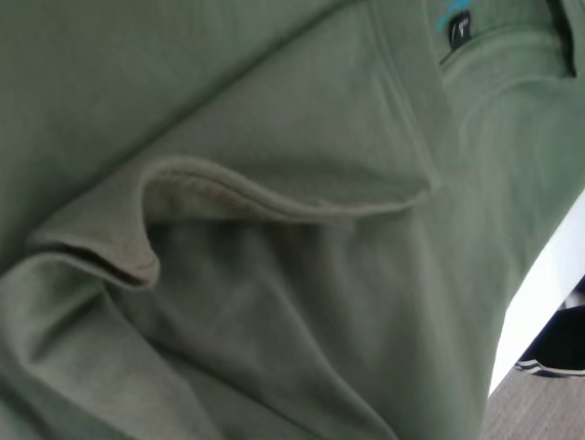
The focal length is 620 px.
- lens-to-surface at 576,402 distance: 120.5 centimetres
- camera depth of the surface at 556,406: 115.7 centimetres
- the surface at 570,401 depth from viewpoint: 119.0 centimetres
- the surface at 576,426 observed depth: 120.4 centimetres
